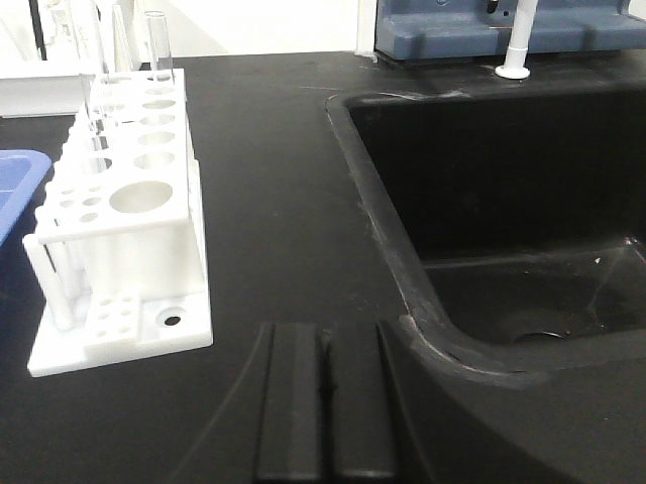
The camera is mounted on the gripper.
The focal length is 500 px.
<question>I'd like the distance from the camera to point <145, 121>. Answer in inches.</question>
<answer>13.3 inches</answer>
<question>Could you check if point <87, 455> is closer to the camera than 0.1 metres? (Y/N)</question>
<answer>N</answer>
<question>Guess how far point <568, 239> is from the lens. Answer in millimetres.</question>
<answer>796 millimetres</answer>
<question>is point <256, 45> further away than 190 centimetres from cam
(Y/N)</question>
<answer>N</answer>
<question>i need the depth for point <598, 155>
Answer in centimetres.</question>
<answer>71.4 centimetres</answer>
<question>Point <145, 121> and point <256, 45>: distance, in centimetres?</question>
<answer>50.2 centimetres</answer>
